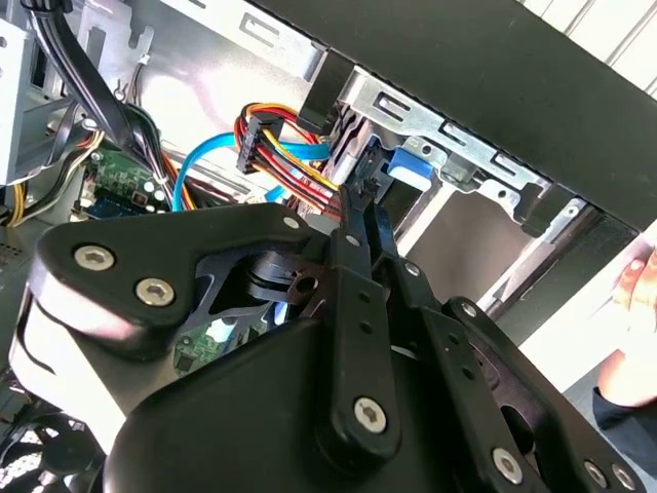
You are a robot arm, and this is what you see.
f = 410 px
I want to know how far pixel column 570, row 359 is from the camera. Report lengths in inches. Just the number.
16.6
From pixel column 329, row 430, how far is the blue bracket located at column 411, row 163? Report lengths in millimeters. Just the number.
112
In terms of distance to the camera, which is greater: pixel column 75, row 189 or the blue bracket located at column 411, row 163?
pixel column 75, row 189
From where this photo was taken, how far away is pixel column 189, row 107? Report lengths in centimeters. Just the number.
30.0
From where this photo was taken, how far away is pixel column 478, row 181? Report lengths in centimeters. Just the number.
15.8
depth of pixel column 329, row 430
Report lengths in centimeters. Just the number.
6.1
